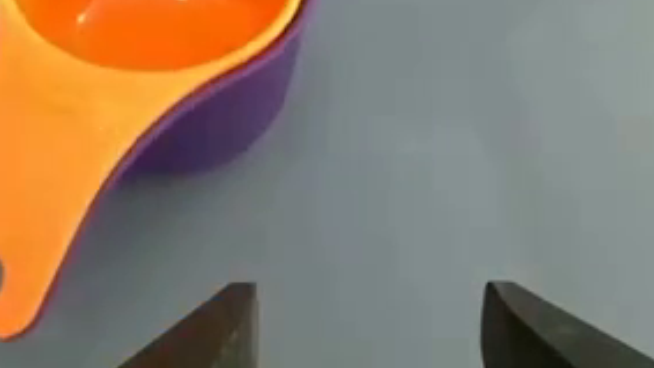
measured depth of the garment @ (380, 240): can't see any garment
sensor-to-spot at pixel (435, 112) distance: 0.258m
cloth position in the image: no cloth in this image
purple cup (x, y): (241, 96)
